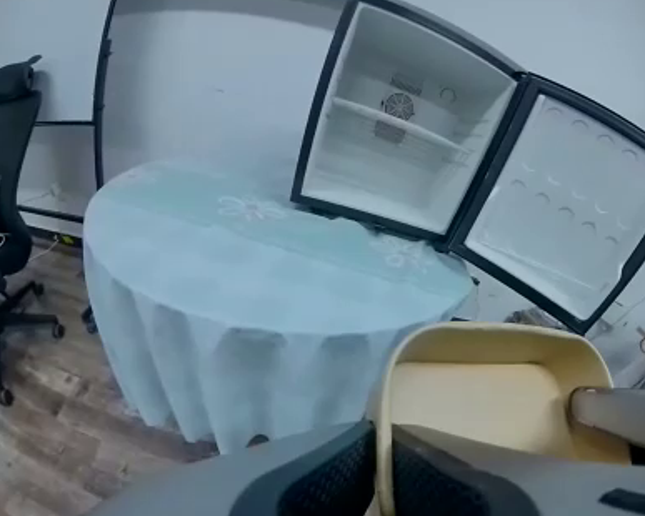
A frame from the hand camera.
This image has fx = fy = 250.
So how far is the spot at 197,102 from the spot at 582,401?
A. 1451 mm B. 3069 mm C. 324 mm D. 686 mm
A.
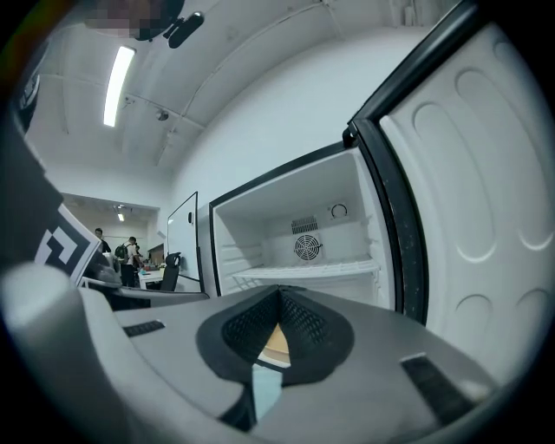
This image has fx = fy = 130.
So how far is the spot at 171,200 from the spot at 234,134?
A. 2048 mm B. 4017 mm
A.
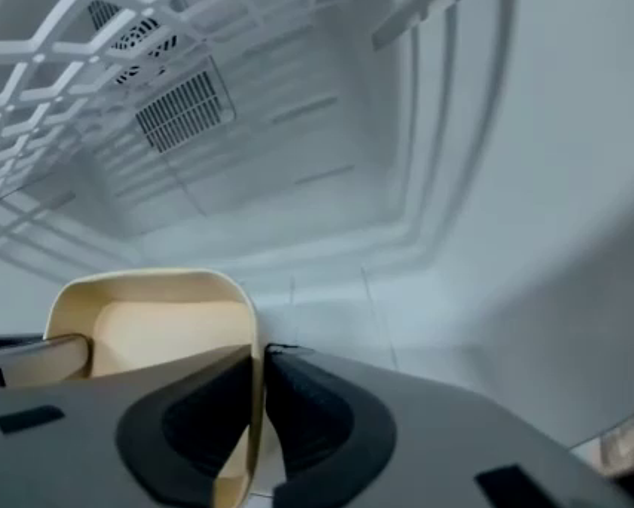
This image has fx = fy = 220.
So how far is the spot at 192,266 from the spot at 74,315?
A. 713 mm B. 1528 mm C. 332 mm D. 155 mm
D.
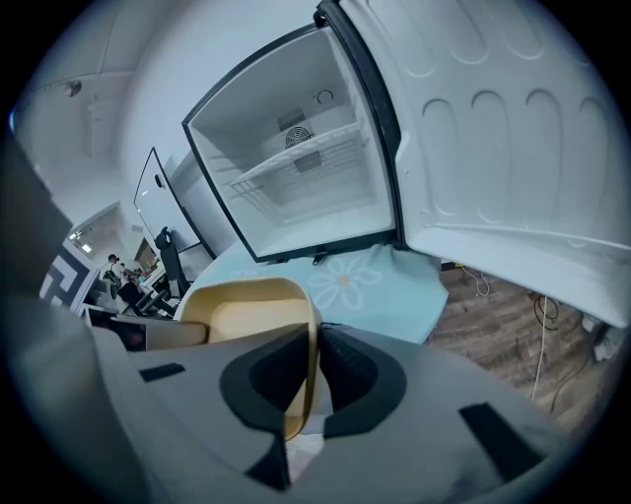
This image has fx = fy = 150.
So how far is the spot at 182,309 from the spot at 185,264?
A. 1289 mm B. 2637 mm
B.
